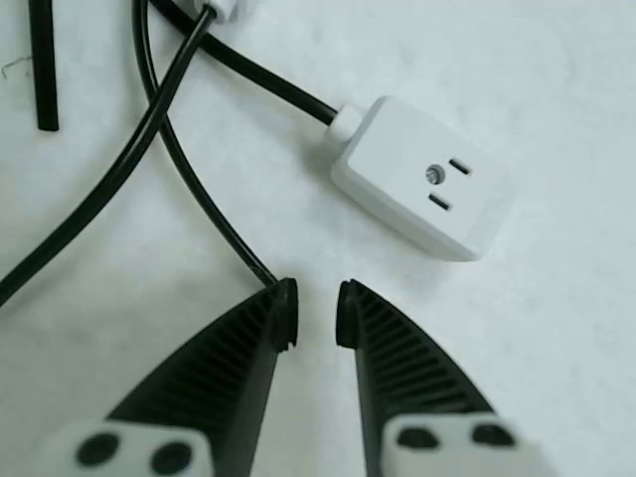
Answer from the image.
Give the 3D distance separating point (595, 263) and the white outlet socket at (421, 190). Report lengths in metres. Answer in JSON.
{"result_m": 0.093}
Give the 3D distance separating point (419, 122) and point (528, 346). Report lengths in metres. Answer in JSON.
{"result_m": 0.100}
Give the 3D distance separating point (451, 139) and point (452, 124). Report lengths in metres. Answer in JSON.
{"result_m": 0.031}
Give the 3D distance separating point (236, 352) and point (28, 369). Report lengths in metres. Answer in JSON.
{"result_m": 0.091}
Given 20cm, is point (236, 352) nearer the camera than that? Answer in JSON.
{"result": true}
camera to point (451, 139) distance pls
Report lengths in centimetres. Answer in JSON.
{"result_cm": 14.8}
